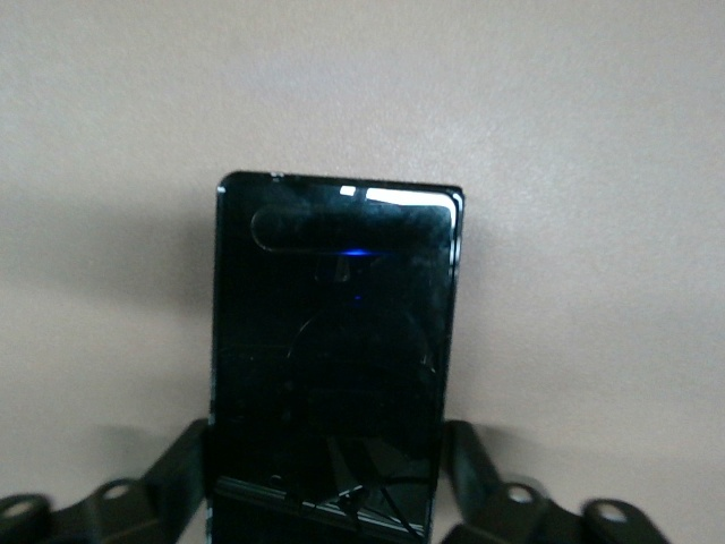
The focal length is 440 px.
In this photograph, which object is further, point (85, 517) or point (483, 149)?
point (483, 149)

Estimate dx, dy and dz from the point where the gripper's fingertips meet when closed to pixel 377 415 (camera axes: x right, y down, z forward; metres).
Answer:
(0.014, -0.018, -0.035)

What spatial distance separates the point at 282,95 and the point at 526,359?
0.11m

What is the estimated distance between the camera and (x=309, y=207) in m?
0.12

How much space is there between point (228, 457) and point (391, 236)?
8.3cm

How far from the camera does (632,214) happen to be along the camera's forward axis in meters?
0.14

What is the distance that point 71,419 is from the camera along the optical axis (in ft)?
0.48

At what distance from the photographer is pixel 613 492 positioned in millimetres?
149

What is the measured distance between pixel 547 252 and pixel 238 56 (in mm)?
113

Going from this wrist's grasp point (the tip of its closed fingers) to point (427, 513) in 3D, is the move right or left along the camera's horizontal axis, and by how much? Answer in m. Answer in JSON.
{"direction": "right", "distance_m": 0.030}

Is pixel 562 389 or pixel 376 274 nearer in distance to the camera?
pixel 376 274

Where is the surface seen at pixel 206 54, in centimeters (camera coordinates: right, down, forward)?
(-4.8, -6.6, 13.1)

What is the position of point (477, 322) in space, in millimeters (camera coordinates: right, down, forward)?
(36, 16, 142)

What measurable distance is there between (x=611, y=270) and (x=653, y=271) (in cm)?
1.4

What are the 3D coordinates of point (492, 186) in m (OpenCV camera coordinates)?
(0.039, -0.027, 0.136)

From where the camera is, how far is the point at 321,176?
0.403 feet

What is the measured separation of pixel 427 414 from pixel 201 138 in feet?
0.35

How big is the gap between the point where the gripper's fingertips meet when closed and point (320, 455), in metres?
0.03

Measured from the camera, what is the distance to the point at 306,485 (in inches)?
5.19

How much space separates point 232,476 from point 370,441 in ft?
0.14

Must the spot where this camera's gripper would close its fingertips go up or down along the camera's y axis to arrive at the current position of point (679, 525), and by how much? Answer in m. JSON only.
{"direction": "down", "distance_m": 0.027}

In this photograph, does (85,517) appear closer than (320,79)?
Yes

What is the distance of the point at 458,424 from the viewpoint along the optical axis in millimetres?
144

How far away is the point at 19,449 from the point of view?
14.8cm

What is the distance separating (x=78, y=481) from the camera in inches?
5.88
